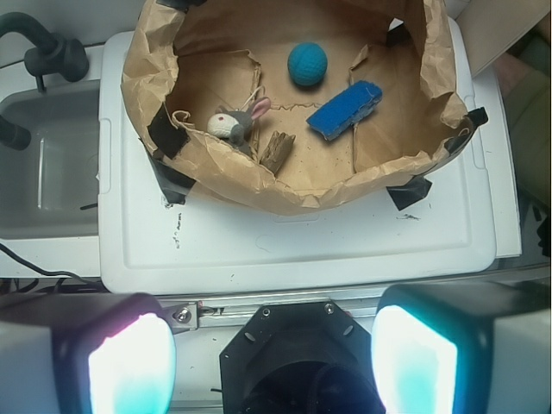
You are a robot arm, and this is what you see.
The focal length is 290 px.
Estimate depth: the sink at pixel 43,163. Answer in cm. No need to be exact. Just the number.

32

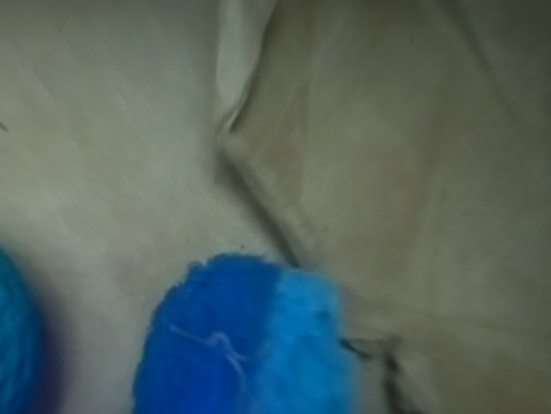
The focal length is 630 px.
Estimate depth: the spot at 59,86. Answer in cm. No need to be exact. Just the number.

10

